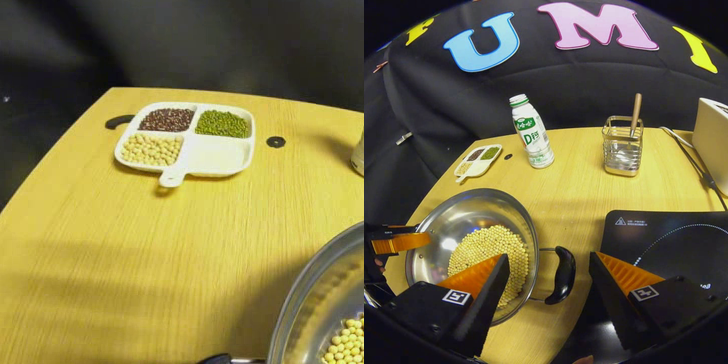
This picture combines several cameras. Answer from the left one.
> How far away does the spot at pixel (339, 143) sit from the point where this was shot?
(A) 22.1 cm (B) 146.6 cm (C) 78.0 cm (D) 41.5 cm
D
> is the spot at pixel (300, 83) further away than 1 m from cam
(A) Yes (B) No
B
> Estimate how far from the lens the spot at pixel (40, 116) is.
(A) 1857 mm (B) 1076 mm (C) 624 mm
C
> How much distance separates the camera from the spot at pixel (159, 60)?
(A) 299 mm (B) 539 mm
B
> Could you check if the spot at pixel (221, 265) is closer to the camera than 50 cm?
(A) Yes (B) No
A
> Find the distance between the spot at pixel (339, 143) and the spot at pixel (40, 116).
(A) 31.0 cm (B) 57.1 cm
B
